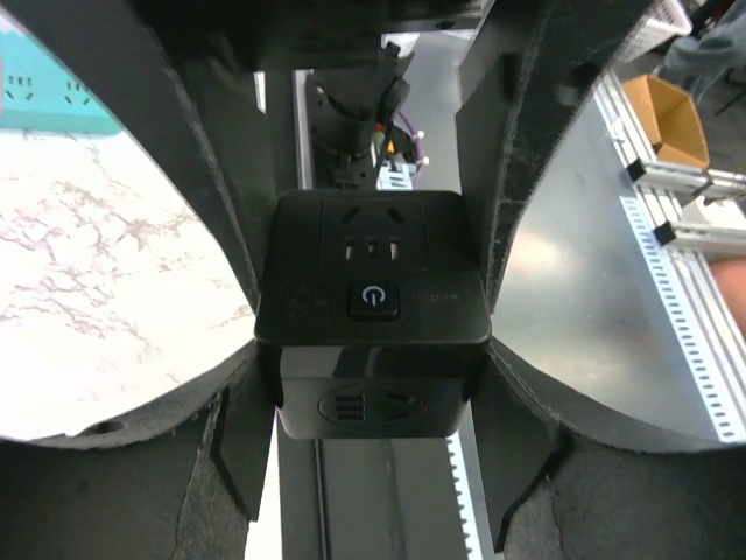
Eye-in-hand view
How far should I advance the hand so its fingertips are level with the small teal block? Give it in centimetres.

29.2

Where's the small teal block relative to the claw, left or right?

left

